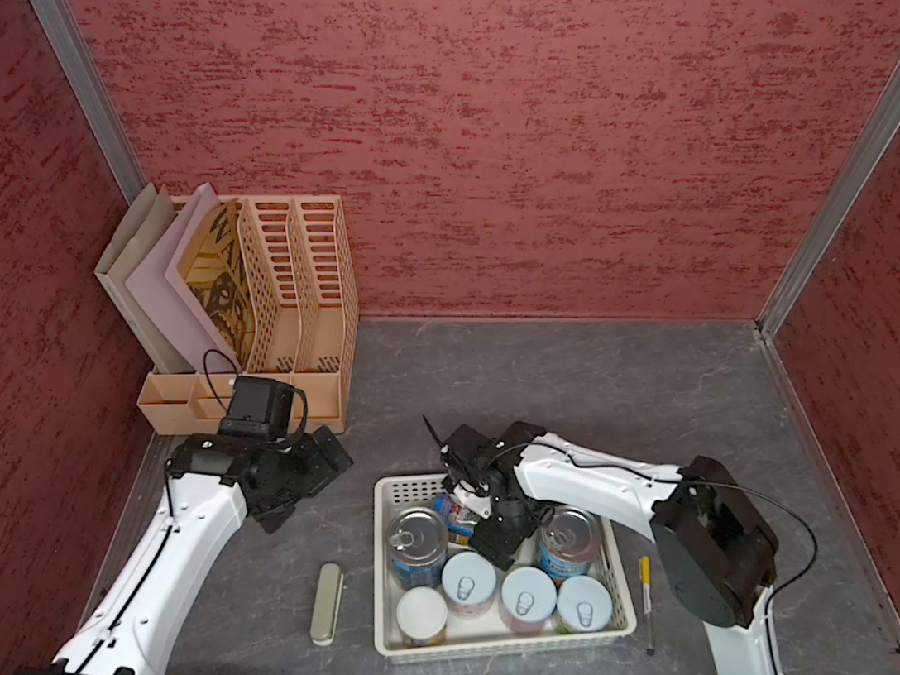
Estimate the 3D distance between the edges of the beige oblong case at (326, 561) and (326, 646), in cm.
11.2
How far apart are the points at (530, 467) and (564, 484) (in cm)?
4.4
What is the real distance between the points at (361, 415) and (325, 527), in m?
0.220
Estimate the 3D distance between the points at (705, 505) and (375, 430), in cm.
62.3
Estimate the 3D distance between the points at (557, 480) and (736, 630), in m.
0.209
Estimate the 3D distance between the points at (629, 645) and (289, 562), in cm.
50.9
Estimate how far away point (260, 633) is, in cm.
84.7
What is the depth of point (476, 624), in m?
0.848
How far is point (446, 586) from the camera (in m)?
0.830
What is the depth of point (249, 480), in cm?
56.5
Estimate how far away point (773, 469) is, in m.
1.021
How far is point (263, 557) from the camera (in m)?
0.916
